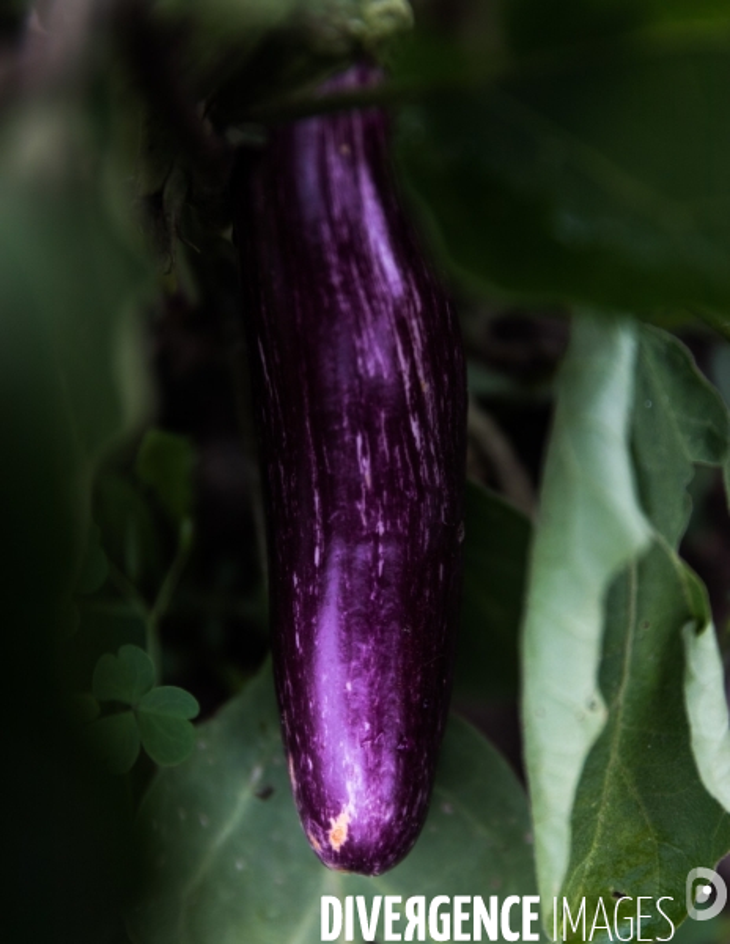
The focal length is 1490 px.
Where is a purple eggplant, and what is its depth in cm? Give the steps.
Position in the image: (353, 474)
Endpoints: (328, 84), (378, 870)
Size in the image = sqrt((378 - 328)^2 + (870 - 84)^2) = 788 px
Real size ≈ 18.8 cm
Depth = focal length * real size / size in the image = 1490 * 18.8 / 788 = 35.5 cm
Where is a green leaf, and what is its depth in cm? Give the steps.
Position in the image: (575, 576)
Endpoints: (546, 916), (603, 321)
Size in the image = sqrt((603 - 546)^2 + (916 - 321)^2) = 598 px
Real size ≈ 12.8 cm
Depth = focal length * real size / size in the image = 1490 * 12.8 / 598 = 31.9 cm
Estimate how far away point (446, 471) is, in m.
0.361
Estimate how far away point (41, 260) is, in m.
0.244
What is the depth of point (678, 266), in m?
0.276
